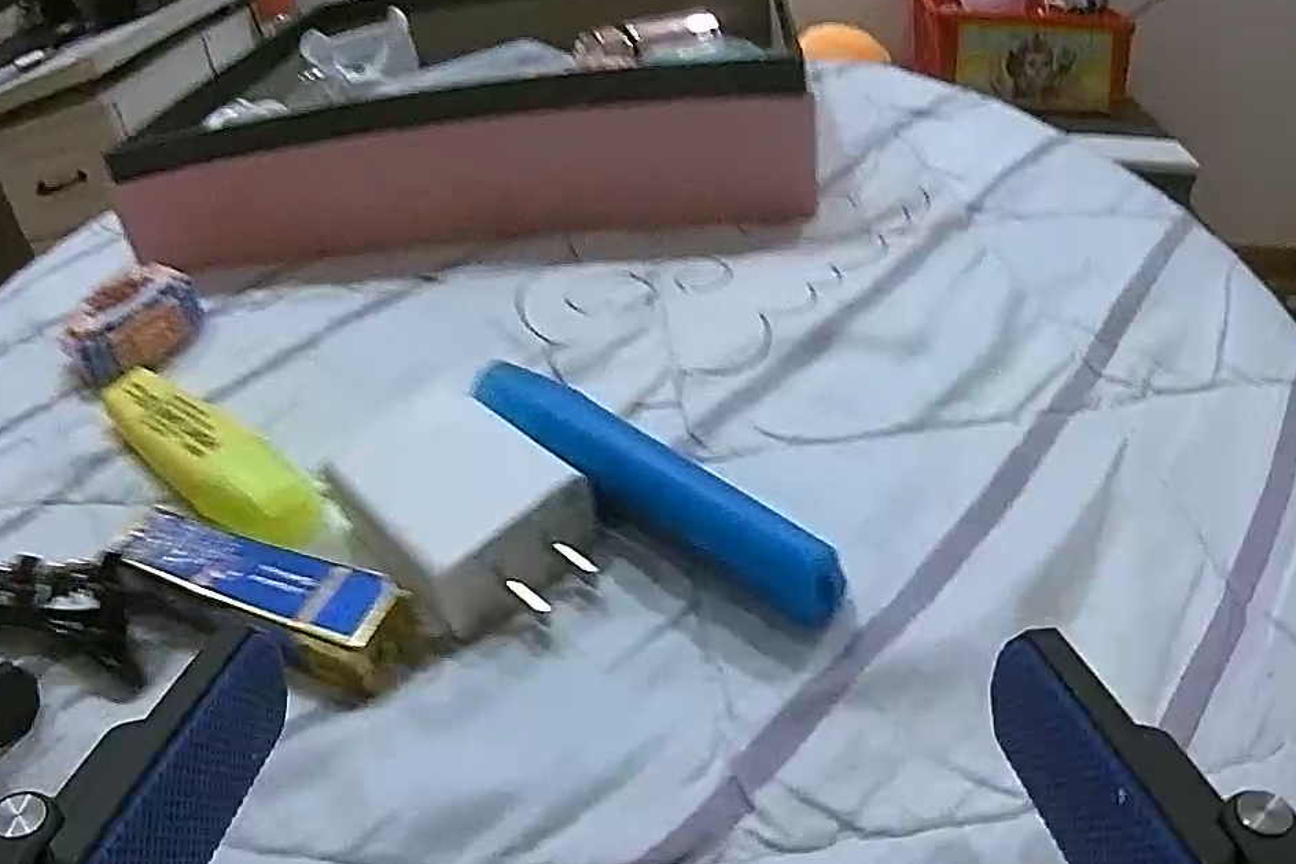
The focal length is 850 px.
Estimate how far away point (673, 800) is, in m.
0.13
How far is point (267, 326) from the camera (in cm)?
26.6
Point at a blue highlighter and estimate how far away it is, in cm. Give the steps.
Location: (637, 481)
Edge pixels: (638, 525), (680, 454)
Size in pixels = √((680 - 638)² + (525 - 454)²) = 82 px
Real size ≈ 1.7 cm
Distance from the camera = focal length · real size / size in pixels = 850 · 1.7 / 82 = 17.6 cm
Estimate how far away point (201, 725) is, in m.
0.08
